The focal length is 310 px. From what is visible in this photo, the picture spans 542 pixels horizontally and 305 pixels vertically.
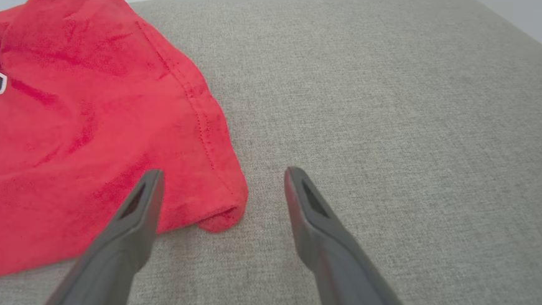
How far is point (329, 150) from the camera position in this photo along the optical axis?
0.585ft

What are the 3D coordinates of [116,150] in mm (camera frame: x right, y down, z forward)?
(-84, -1, 158)

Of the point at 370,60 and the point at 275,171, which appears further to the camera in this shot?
the point at 370,60

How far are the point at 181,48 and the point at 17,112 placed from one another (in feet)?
0.42

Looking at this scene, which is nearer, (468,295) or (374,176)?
(468,295)

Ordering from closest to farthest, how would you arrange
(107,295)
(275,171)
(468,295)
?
(107,295)
(468,295)
(275,171)

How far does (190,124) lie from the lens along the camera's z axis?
0.543ft

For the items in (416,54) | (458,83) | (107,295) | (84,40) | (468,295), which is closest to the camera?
(107,295)

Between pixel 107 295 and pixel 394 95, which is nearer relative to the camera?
pixel 107 295

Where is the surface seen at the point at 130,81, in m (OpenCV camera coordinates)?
(-0.094, -0.048, 0.197)

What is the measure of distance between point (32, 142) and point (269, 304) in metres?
0.16

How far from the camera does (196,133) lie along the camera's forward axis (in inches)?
6.46

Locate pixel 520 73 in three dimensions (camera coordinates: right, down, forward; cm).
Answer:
(18.5, -5.8, 24.2)

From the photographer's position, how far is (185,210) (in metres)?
0.14

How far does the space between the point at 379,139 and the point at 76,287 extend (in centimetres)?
16.9

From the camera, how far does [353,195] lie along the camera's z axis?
0.16 meters

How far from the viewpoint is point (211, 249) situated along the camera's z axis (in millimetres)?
138

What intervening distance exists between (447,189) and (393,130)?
46 millimetres

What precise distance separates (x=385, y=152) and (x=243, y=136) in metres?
0.08

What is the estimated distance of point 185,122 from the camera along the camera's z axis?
0.17 m

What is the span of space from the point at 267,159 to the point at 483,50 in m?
0.21

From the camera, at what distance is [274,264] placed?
0.14 metres

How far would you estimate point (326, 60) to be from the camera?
0.24 m
